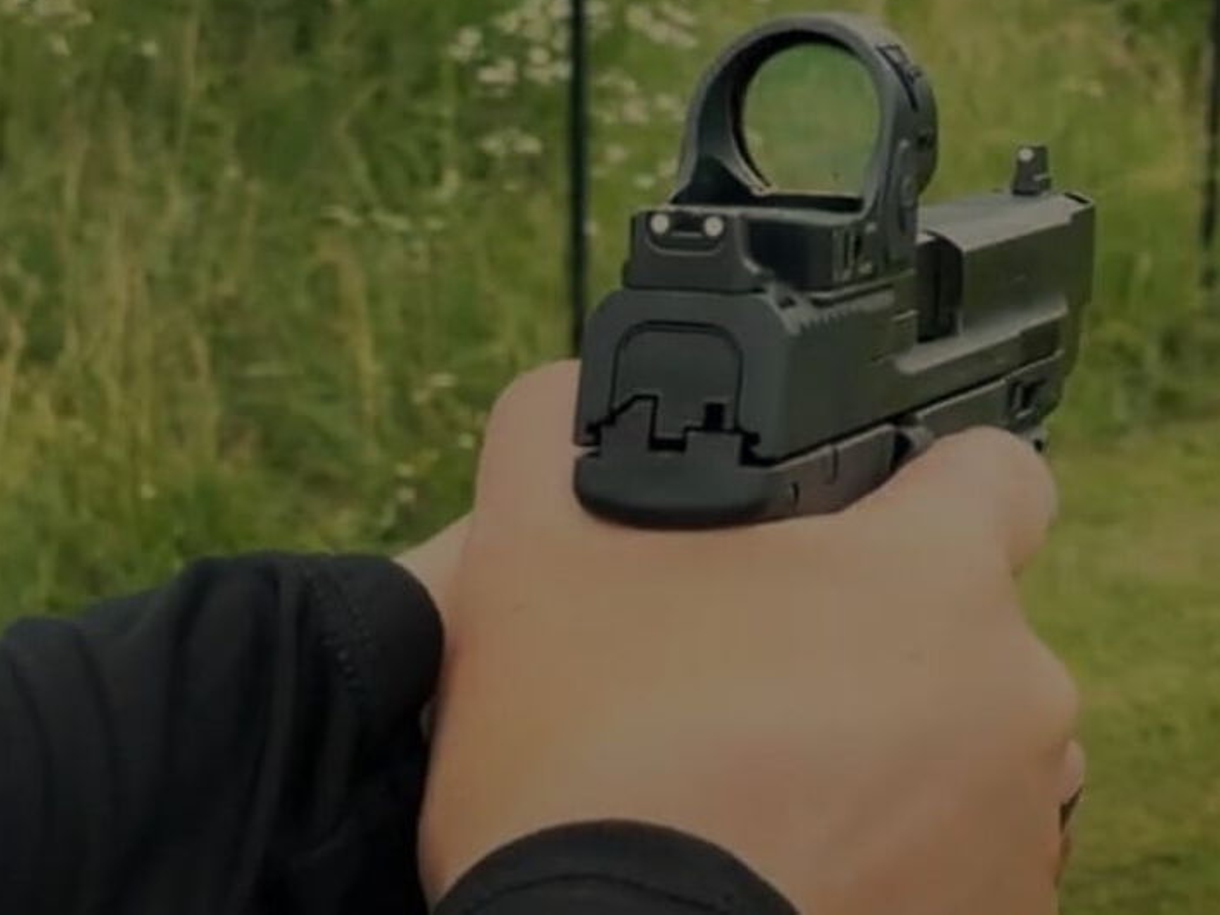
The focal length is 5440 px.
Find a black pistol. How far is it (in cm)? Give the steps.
Position in the image: (821, 307)
Edges: (571, 478), (1050, 178)
Span in pixels = √((1050 - 571)² + (478 - 178)²) = 565 px
Physical span ≈ 9.5 cm
Depth = focal length · physical span / span in pixels = 5440 · 9.5 / 565 = 91.5 cm
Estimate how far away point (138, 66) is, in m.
1.337
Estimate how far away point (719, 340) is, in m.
0.899
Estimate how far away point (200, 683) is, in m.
0.915
